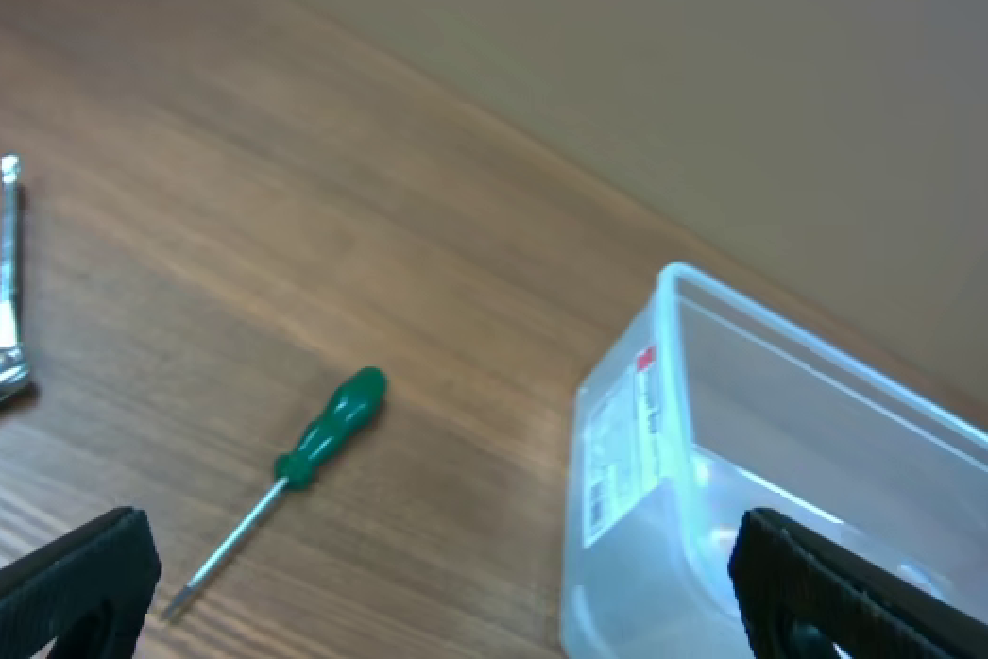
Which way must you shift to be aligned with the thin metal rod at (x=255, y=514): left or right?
In this image, the thin metal rod at (x=255, y=514) sits on the gripper's left.
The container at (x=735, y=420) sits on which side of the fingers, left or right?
Aligning the TCP with the container at (x=735, y=420) requires a shift to the right.
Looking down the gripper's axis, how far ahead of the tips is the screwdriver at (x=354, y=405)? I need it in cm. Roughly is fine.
Along the tool axis, the screwdriver at (x=354, y=405) sits beyond the tool tip by 16 centimeters.
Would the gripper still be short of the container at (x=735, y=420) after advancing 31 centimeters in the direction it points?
no
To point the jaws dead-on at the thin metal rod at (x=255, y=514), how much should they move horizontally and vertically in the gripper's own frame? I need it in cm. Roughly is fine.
To line the gripper up with the thin metal rod at (x=255, y=514) in its own frame, it should move 7 centimeters left and 10 centimeters down.
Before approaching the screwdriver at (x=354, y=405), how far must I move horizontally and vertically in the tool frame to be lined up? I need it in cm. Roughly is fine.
In the tool frame, pointing the fingers straight at the screwdriver at (x=354, y=405) calls for a shift of 4 centimeters left and 9 centimeters down.
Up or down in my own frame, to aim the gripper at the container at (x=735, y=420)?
In the gripper frame, the vertical direction toward the container at (x=735, y=420) is down.
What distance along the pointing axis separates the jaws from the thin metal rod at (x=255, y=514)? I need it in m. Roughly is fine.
The gripper's remaining advance to be level with the thin metal rod at (x=255, y=514) is 0.11 meters.
